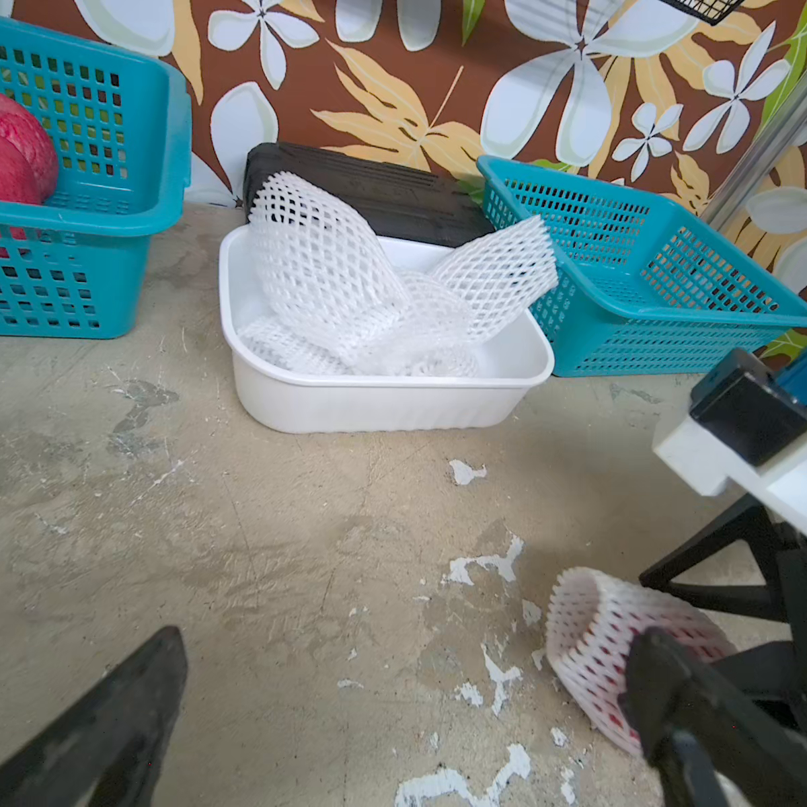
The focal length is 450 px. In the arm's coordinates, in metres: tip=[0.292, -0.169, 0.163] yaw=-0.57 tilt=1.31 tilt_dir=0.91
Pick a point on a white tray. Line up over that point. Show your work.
White tray: pixel (294, 401)
Going straight down, the gripper lands at: (300, 789)
Gap right in the image ≈ -0.039 m
Gap up in the image ≈ 0.164 m
Image right, in the arm's axes = (cos(yaw), sin(yaw)) = (cos(-0.57), sin(-0.57)) = (0.842, -0.540)
Image up, in the arm's axes = (-sin(yaw), cos(yaw)) = (0.540, 0.842)
Move = gap right × image right + gap up × image up = -0.039 × (0.842, -0.540) + 0.164 × (0.540, 0.842) = (0.056, 0.159) m
Goal = tip + move = (0.292, -0.169) + (0.056, 0.159) = (0.348, -0.010) m
Distance to move = √(0.056² + 0.159²) = 0.169 m
Already lined up (within 0.02 m)? 0.169 ≥ 0.02, so no
